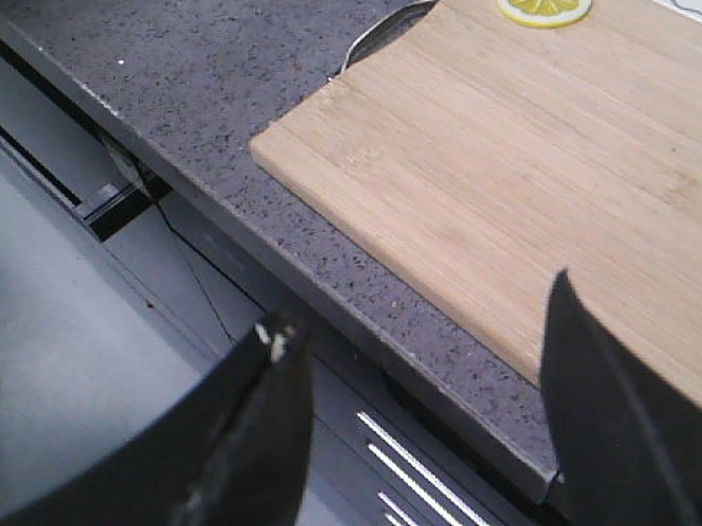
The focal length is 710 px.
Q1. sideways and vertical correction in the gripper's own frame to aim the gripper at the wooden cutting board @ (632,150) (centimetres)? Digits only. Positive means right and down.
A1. +11.0, +5.1

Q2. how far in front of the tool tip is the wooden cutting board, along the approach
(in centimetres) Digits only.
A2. 24.6

